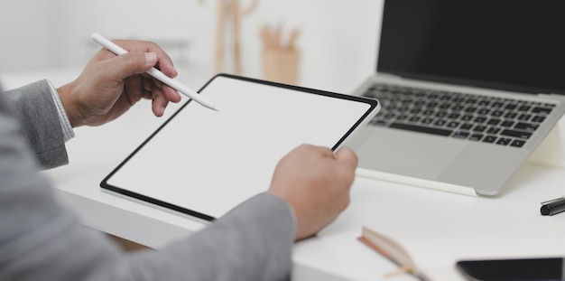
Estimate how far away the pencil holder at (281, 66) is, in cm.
180.5
